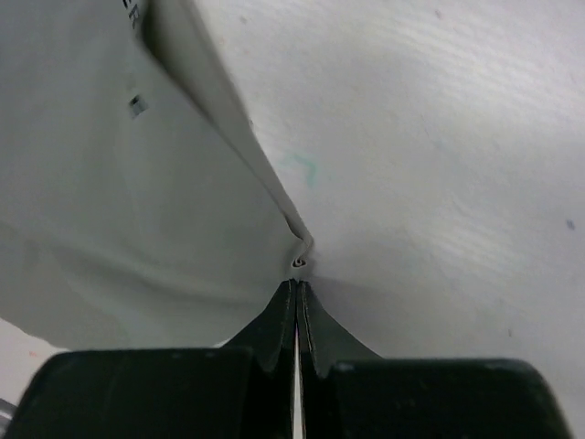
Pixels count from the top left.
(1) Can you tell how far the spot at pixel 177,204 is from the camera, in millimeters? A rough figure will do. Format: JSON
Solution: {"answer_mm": 156}
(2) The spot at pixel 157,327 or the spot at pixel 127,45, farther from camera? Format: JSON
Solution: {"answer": "spot at pixel 157,327"}
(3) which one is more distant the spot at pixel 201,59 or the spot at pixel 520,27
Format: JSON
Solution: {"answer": "spot at pixel 201,59"}
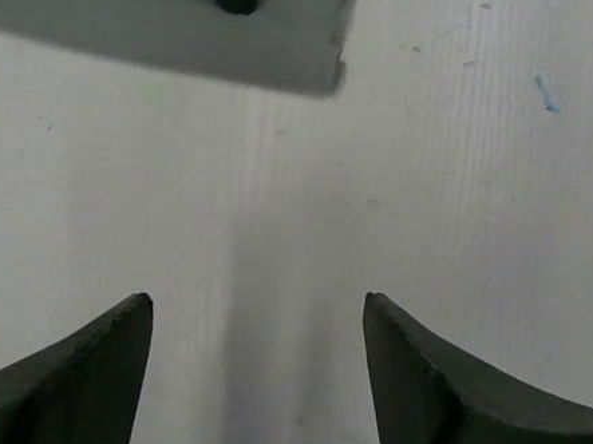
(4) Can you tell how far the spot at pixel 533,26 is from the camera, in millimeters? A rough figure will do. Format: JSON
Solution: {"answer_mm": 210}
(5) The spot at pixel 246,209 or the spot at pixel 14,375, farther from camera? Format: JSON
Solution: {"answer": "spot at pixel 246,209"}
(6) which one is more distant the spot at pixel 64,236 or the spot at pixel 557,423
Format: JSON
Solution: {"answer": "spot at pixel 64,236"}
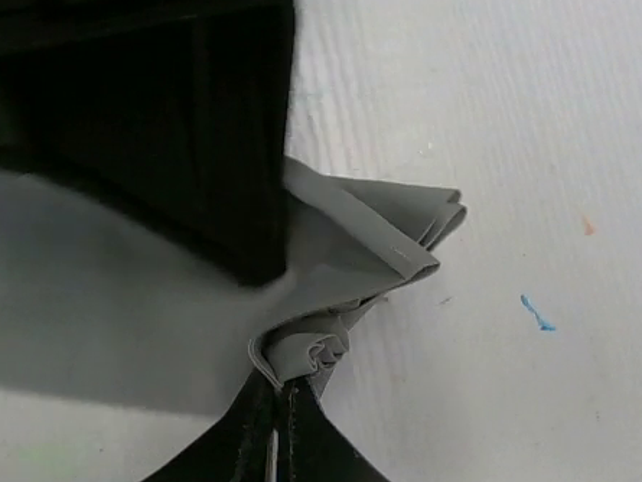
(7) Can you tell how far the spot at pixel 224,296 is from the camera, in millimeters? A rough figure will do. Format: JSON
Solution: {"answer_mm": 171}
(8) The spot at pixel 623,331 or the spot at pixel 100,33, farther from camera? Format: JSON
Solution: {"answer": "spot at pixel 623,331"}
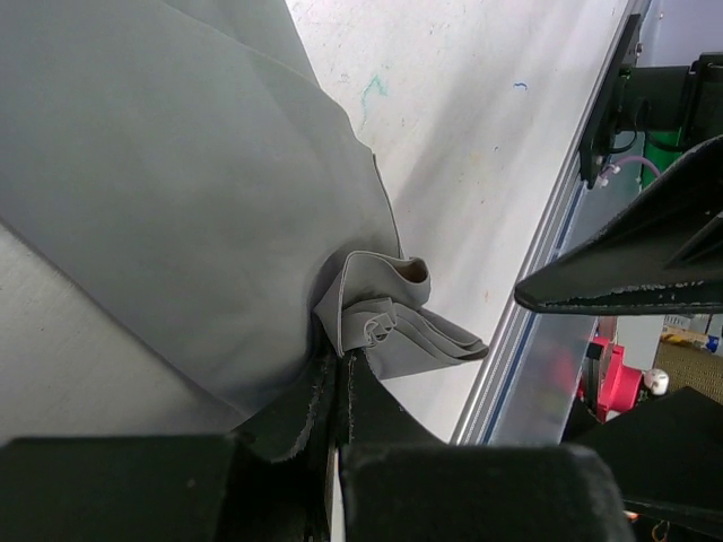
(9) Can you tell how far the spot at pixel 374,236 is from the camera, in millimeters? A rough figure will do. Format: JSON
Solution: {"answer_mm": 156}
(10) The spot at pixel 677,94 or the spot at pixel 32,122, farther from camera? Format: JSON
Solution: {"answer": "spot at pixel 677,94"}
